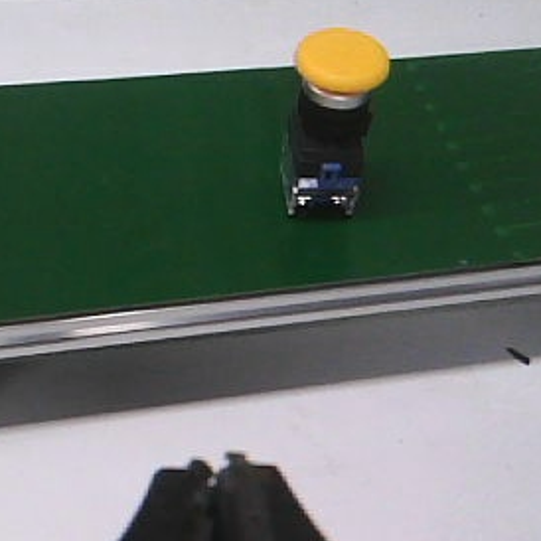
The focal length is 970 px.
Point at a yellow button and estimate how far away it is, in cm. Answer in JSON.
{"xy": [338, 60], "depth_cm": 38.8}
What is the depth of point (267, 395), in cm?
44.9
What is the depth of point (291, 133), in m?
0.41
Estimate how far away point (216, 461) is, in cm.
42.5
